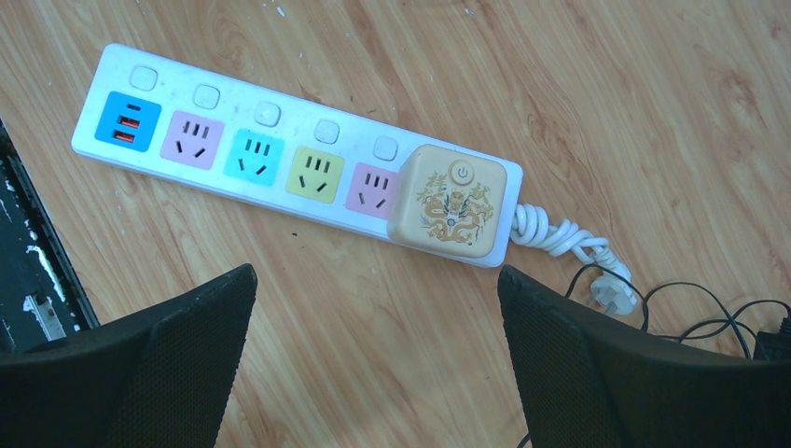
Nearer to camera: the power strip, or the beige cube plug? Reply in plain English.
The beige cube plug, by the look of it.
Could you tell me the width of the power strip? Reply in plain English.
Somewhere near 78 mm.
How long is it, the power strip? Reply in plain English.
I'd put the power strip at 300 mm.
